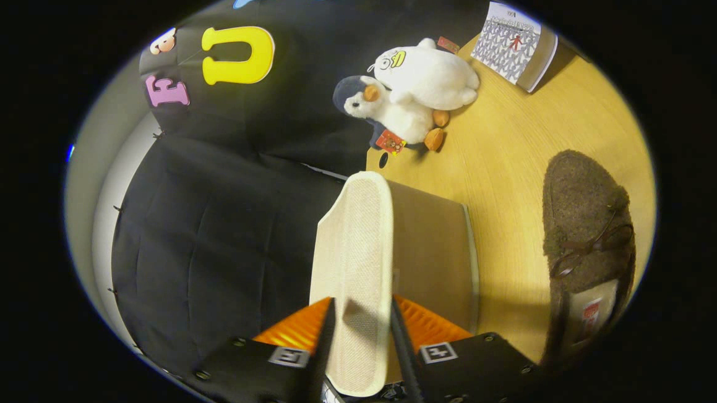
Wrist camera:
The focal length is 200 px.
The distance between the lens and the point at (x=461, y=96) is 27 cm.
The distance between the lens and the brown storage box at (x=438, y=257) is 19 cm.
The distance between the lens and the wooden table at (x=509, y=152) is 21 cm.
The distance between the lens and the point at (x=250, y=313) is 65 cm.
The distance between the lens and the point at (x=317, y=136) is 82 cm.
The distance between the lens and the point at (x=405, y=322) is 9 cm.
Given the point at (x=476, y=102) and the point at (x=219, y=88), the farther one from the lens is the point at (x=219, y=88).
